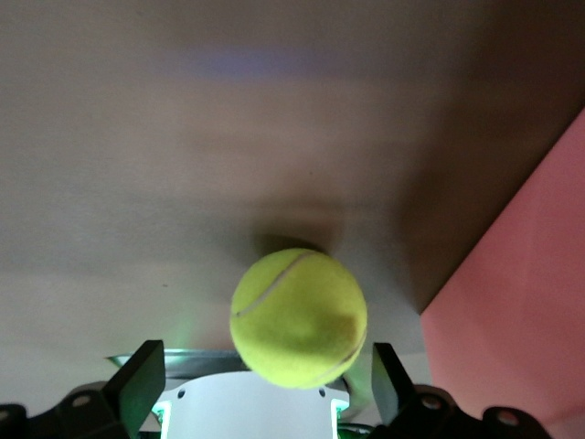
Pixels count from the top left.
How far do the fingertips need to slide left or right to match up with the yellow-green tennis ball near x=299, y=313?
0.5 inches to the right.

